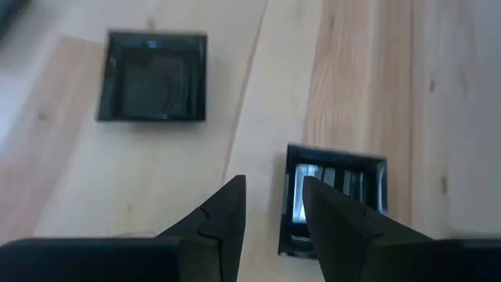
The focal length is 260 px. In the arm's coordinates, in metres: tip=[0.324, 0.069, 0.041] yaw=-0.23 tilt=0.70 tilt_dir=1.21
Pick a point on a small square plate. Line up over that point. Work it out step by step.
Small square plate: at (353, 186)
Spot straight below the gripper: (259, 199)
Offset right in the picture ≈ 0.058 m
Offset up in the picture ≈ 0.008 m
Picture right, in the arm's axes = (cos(yaw), sin(yaw)) = (cos(-0.23), sin(-0.23)) = (0.974, -0.228)
Picture up, in the arm's axes = (-sin(yaw), cos(yaw)) = (0.228, 0.974)
Move = offset right × picture right + offset up × picture up = 0.058 × (0.974, -0.228) + 0.008 × (0.228, 0.974) = (0.058, -0.005) m
Goal = tip + move = (0.324, 0.069) + (0.058, -0.005) = (0.382, 0.064) m
Length of the move = √(0.058² + (-0.005)²) = 0.058 m
Lined up already (within 0.02 m)? 0.058 ≥ 0.02, so no
